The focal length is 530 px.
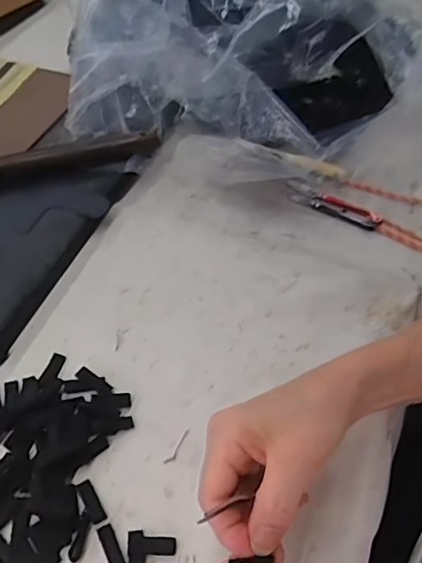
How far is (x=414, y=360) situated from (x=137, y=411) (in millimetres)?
193

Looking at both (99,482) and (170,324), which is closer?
(99,482)

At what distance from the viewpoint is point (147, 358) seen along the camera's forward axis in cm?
40.8

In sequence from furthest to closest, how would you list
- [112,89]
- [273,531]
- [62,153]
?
1. [112,89]
2. [62,153]
3. [273,531]

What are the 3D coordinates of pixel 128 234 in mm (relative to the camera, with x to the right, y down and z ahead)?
(-75, -42, 494)

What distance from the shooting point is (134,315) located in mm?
434

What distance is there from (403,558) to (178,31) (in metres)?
0.556

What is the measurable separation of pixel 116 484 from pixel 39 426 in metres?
0.068

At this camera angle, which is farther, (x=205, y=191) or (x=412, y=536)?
(x=205, y=191)

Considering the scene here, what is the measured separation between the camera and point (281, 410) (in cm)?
27.9

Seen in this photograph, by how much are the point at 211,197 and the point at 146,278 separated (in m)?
0.127

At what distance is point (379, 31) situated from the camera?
0.606 metres

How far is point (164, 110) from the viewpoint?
1.819ft

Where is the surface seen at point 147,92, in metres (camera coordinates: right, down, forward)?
(-0.068, -0.201, 0.586)

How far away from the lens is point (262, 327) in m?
0.421

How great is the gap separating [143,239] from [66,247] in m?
0.069

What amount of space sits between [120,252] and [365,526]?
296 mm

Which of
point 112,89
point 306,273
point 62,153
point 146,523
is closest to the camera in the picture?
point 146,523

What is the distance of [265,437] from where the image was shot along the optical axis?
271 mm

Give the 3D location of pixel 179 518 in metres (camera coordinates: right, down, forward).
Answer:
(-0.020, 0.151, 0.331)

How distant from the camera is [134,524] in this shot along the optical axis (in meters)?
0.331

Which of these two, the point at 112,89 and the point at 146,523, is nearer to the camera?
the point at 146,523

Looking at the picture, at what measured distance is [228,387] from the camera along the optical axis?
15.17 inches
